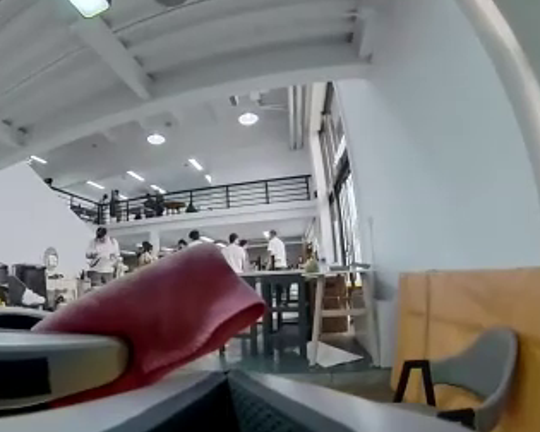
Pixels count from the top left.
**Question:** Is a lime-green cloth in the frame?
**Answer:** Nope.

**Question:** Can you measure the cloth seen at <162, 309> to the point at <162, 12>? Tell me briefly.
**Answer:** About 2.27 metres apart.

